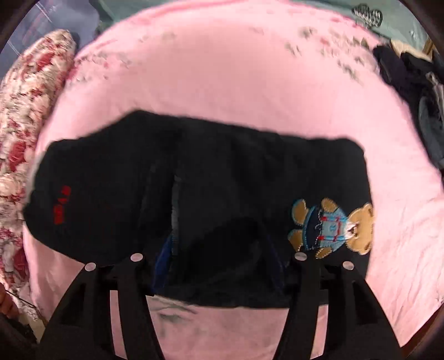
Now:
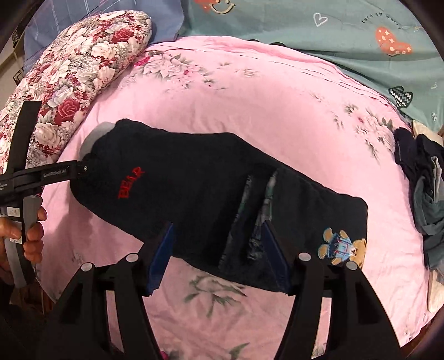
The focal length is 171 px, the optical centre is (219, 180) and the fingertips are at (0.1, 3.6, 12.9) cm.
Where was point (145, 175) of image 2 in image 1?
[72, 192]
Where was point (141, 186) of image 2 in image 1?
[74, 206]
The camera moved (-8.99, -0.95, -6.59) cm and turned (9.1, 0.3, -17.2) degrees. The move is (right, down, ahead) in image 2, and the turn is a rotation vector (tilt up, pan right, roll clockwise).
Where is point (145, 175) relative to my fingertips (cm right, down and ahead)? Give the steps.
Same point in image 1: (72, 192)
Lens distortion: too large to triangulate
Estimated depth: about 21.8 cm
Right of the camera: about -10.0 cm
Down from the camera: about -0.8 cm
From the fingertips = (right, down, depth) - fingertips = (-10.0, -0.8, 21.8) - (0.1, 3.6, 12.9) = (-10.1, -4.4, 8.9) cm
Between the fingers? no
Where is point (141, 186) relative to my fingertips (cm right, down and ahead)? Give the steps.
Same point in image 1: (74, 206)
Lens distortion: too large to triangulate
Estimated depth: about 21.0 cm
Right of the camera: about -10.4 cm
Down from the camera: about 0.8 cm
From the fingertips = (right, down, depth) - fingertips = (-10.4, 0.8, 21.0) - (0.1, 3.6, 12.9) = (-10.5, -2.8, 8.1) cm
Between the fingers? no
